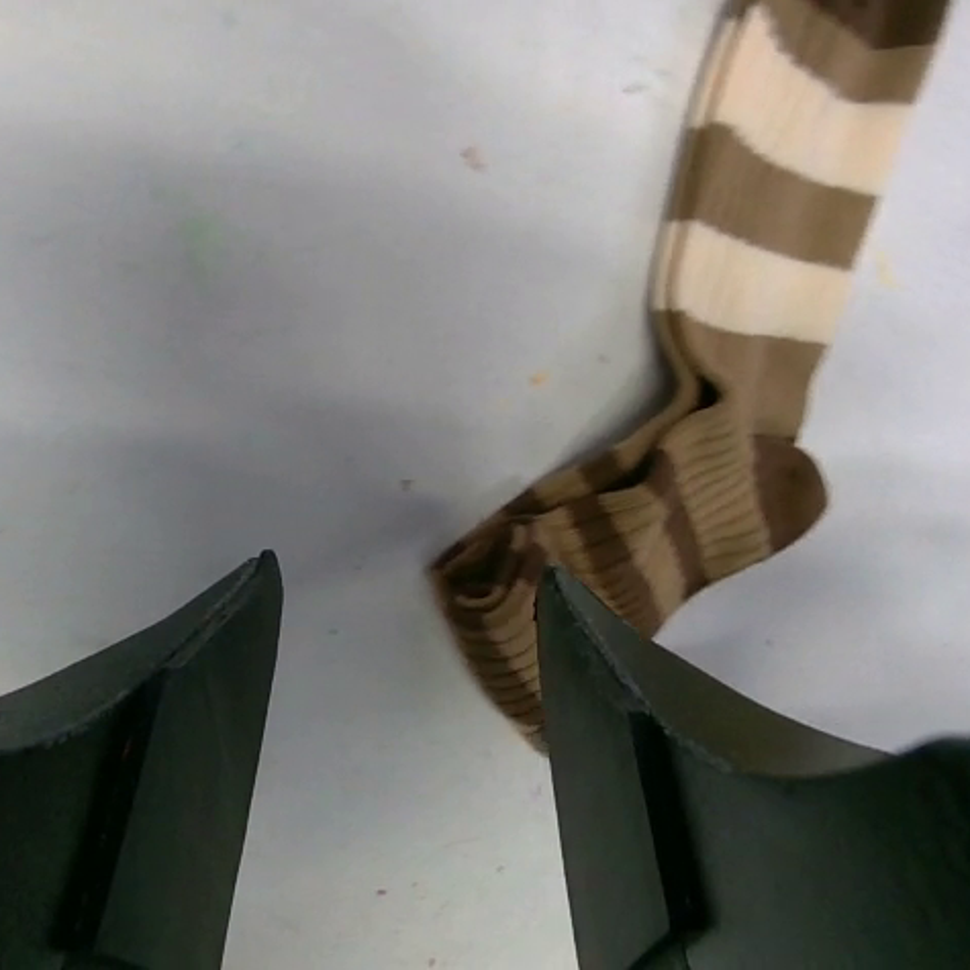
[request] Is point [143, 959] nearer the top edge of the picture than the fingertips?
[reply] no
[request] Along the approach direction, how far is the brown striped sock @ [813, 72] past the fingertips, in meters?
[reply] 0.143
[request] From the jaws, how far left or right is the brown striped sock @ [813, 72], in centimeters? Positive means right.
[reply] 10.5
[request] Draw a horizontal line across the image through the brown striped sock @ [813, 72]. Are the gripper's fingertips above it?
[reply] no
